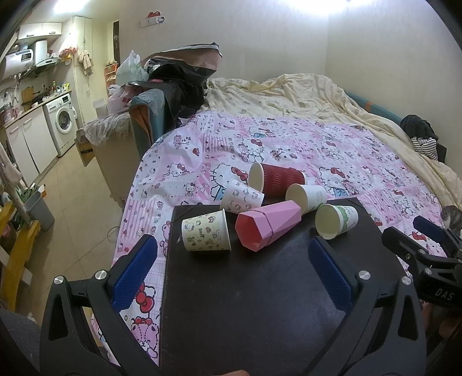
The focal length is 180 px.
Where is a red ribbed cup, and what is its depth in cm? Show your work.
Pixel: (270, 179)
Edges: (274, 197), (278, 166)
Span in pixels = sqrt((278 - 274)^2 + (197 - 166)^2) = 31 px
Actual span: about 6.9 cm
Distance from the camera = focal length * actual span / span in pixels = 180 * 6.9 / 31 = 40.1 cm
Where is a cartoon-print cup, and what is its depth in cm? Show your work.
Pixel: (202, 232)
Edges: (202, 215), (208, 250)
Span in pixels = sqrt((208 - 202)^2 + (250 - 215)^2) = 36 px
Actual span: about 5.5 cm
Distance from the camera = focal length * actual span / span in pixels = 180 * 5.5 / 36 = 27.5 cm
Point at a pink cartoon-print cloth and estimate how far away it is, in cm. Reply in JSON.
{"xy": [190, 166], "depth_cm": 48.7}
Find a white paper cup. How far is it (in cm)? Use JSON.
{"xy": [332, 219], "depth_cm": 29.7}
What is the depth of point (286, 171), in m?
0.391
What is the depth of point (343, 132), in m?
0.820
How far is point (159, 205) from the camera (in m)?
0.363
